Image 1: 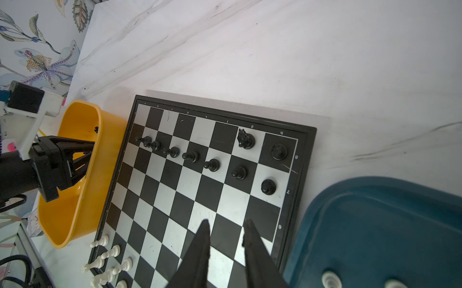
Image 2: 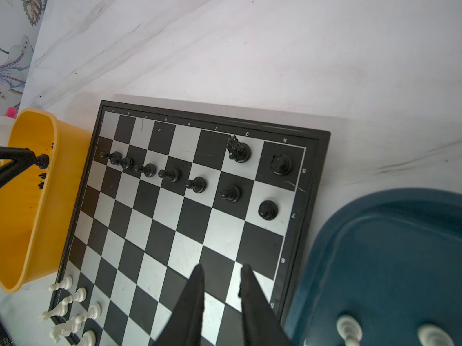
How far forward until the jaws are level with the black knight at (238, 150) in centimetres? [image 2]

9.5 cm.

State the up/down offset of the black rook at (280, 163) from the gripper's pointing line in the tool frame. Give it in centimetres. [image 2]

Up by 1.6 cm.

